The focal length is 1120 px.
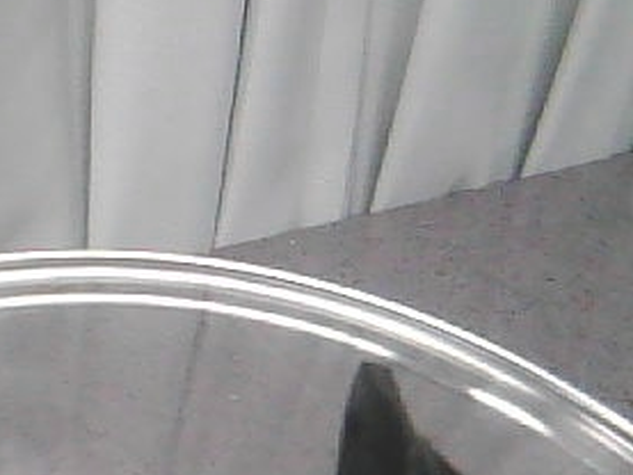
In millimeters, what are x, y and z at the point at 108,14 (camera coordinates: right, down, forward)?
(-112, -121, 598)

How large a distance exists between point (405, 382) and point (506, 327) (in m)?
0.537

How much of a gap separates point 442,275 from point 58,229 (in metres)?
0.257

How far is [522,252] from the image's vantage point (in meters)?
0.798

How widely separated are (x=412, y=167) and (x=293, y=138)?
11.5 centimetres

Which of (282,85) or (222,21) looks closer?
(222,21)

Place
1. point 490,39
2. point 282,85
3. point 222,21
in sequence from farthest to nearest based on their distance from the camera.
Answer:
point 490,39, point 282,85, point 222,21

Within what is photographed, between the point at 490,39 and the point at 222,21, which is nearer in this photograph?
the point at 222,21

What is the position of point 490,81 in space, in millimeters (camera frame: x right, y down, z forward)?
(118, -108, 802)

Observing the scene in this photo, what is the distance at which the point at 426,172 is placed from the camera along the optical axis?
82.1 centimetres

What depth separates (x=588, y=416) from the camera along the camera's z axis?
0.187m

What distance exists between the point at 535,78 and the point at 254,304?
66.1 cm

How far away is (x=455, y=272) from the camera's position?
30.16 inches

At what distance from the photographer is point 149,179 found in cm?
67.8

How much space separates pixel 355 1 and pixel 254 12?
7.1 cm

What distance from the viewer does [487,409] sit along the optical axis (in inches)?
7.67

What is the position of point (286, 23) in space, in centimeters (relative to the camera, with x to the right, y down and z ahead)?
(-1.8, -12.6, 66.8)

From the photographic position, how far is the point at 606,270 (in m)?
0.793

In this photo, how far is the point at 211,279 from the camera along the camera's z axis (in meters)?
0.203

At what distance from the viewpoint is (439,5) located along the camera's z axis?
72.6cm

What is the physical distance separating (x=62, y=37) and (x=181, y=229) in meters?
0.169

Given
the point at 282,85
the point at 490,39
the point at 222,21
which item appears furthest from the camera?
the point at 490,39
